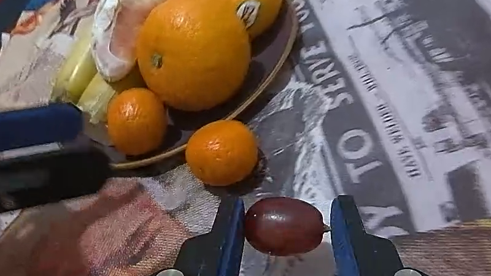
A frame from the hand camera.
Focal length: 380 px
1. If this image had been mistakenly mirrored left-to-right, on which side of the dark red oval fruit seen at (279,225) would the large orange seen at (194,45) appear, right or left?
right
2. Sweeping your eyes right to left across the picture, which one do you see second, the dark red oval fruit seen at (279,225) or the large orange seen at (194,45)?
the large orange
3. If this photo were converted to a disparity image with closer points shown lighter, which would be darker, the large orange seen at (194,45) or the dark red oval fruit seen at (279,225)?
the large orange
